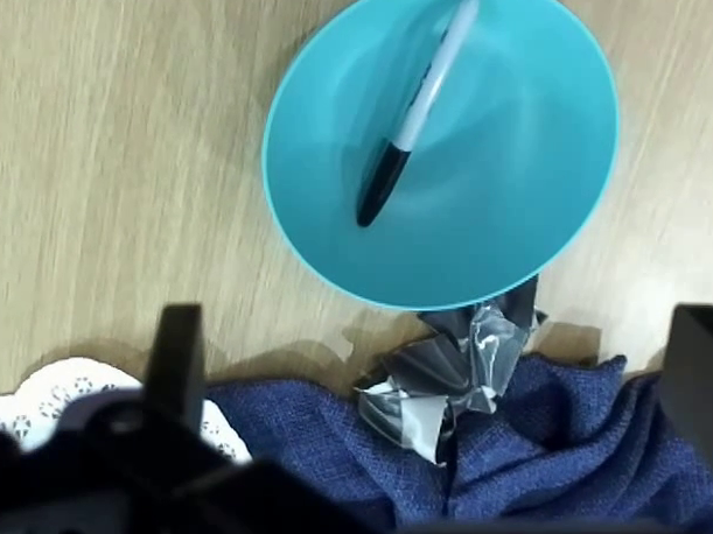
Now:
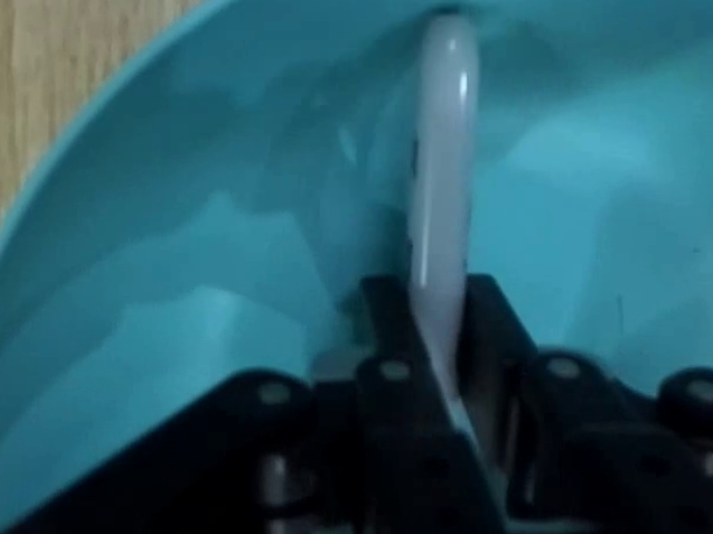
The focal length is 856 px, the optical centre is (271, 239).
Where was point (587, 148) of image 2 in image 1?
[485, 34]
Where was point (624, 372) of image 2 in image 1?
[484, 124]
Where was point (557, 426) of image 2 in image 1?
on the gripper
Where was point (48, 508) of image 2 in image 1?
on the gripper
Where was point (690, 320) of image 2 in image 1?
[512, 106]
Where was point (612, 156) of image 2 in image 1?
[494, 38]
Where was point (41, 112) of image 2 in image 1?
out of view
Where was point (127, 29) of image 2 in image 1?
out of view
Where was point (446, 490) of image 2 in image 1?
on the gripper
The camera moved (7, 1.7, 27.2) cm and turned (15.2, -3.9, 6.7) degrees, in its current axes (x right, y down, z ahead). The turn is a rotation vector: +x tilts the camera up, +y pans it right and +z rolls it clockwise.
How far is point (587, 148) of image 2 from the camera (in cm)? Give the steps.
Same point in image 1: (485, 34)
Lens distortion: small
Without the rotation = (485, 34) rotated by (-15.2, 3.9, -6.7) degrees = (528, 236)
Shift in y = 236 - 148 = 88 px
Pixels from centre = 236 - 239 = -3 px
Depth = (focal length * move down - pixels from centre * move ahead) / shift = (856 * 1.7 - (-3) * 27.2) / 88 = (1455.2 - (-81.6)) / 88 = 1536.8 / 88 = 17.5 cm
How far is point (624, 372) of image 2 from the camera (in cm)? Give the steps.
Same point in image 1: (484, 124)
Lens distortion: small
Without the rotation = (484, 124) rotated by (-15.2, 3.9, -6.7) degrees = (544, 324)
Shift in x = 544 - 624 = -80 px
Pixels from centre = 544 - 271 = 273 px
Depth = (focal length * move right - pixels from centre * move ahead) / shift = (856 * 7 - 273 * 27.2) / (-80) = (5992 - 7425.6) / (-80) = -1433.6 / (-80) = 17.9 cm
